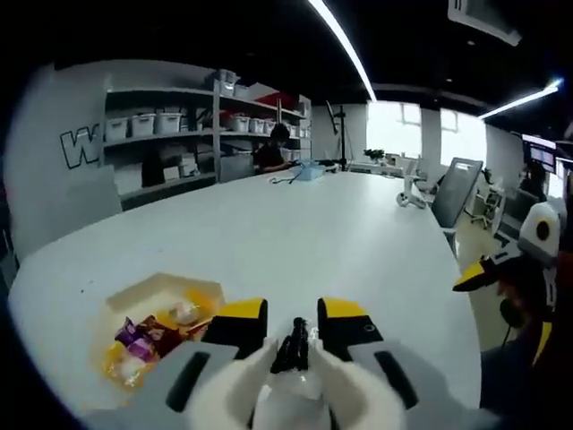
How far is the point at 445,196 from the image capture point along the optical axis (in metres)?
0.761

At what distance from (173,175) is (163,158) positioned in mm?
391

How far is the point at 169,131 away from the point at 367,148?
4.914 meters

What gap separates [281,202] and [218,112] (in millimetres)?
2048

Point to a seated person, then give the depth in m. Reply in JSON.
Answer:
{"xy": [274, 152], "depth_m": 2.145}

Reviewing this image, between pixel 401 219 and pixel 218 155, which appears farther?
pixel 218 155

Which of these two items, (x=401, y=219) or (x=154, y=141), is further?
(x=154, y=141)

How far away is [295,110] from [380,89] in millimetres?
2327

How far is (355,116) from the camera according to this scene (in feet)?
15.595

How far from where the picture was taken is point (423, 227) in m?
0.449

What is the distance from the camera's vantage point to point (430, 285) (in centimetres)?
23.5

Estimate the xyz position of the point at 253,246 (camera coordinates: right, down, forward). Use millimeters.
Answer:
(-76, 65, 389)

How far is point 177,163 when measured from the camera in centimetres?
210.6

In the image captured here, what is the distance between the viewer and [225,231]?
1.521 ft

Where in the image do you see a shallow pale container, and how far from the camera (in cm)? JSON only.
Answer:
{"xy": [148, 293], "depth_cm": 20.2}

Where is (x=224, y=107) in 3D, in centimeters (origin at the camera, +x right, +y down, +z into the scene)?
(-106.4, -176.2, 256.4)

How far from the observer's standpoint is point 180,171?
213.1cm

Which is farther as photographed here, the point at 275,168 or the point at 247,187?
the point at 275,168

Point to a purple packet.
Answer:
[134, 333]

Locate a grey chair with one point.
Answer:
[457, 189]

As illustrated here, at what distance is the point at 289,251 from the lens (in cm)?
37.2
